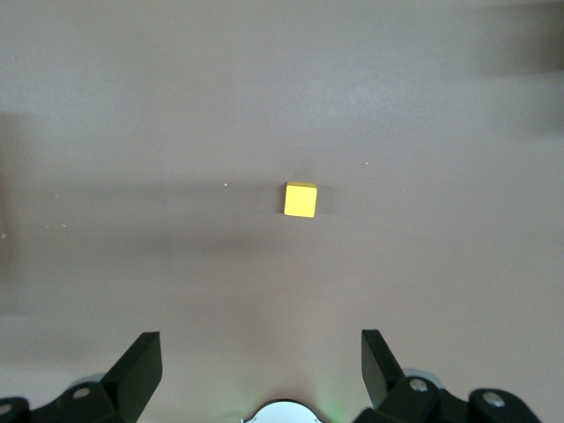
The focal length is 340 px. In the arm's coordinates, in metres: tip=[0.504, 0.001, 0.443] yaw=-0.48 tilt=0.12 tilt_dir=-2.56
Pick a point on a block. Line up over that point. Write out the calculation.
Block: at (300, 194)
Where the gripper would land: (289, 195)
Offset right in the image ~ 0.019 m
Offset up in the image ~ 0.003 m
Image right, in the arm's axes = (cos(yaw), sin(yaw)) = (cos(-0.48), sin(-0.48)) = (0.887, -0.462)
Image up, in the arm's axes = (-sin(yaw), cos(yaw)) = (0.462, 0.887)
Move = offset right * image right + offset up * image up = 0.019 * (0.887, -0.462) + 0.003 * (0.462, 0.887) = (0.018, -0.006) m
New position = tip + move = (0.504, 0.001) + (0.018, -0.006) = (0.522, -0.005) m
Distance to move = sqrt(0.018**2 + (-0.006)**2) = 0.019 m
Lined up already (within 0.02 m)? 0.019 < 0.02, so yes
